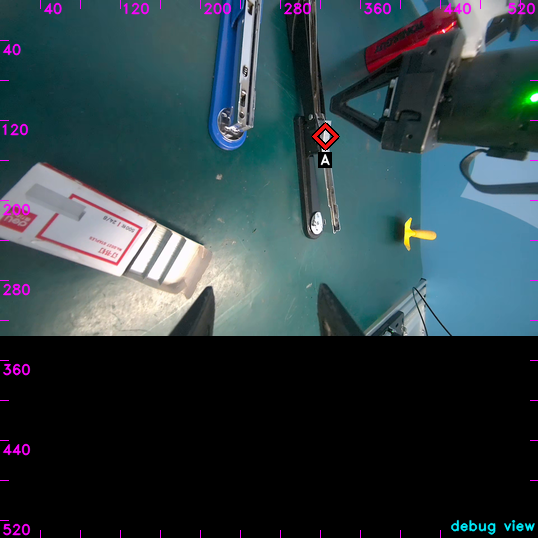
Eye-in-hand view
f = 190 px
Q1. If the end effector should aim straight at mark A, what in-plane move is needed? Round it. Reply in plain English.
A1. Shift 7 cm to the right and 3 cm up.

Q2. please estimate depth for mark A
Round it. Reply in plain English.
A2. 22 cm from the camera.

